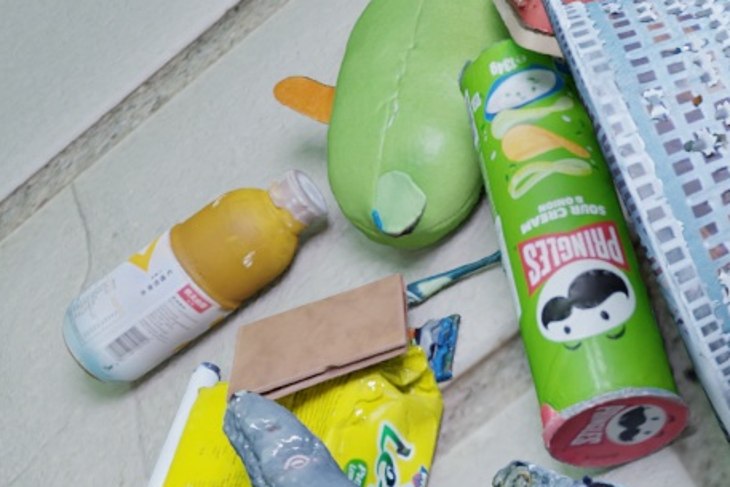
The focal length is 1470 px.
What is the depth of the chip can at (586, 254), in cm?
76.4
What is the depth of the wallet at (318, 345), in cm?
81.3
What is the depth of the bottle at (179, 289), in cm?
95.9
